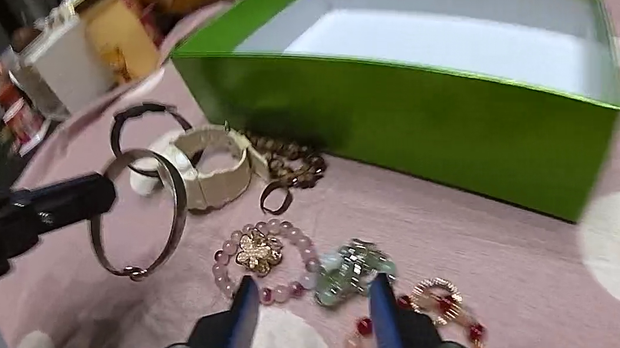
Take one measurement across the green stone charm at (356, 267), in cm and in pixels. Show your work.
Actual size ≈ 3.8 cm
Edge pixels: (314, 290), (384, 252)
Size in pixels = √((384 − 314)² + (290 − 252)²) = 80 px
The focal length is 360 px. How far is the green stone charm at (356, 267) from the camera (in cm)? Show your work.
Depth = focal length × actual size ÷ size in pixels = 360 × 3.8 ÷ 80 = 17.1 cm
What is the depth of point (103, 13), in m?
0.349
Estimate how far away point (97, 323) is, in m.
0.194
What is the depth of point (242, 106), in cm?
23.9
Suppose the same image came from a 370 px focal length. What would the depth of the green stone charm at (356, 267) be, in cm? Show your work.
Depth = focal length × actual size ÷ size in pixels = 370 × 3.8 ÷ 80 = 17.6 cm
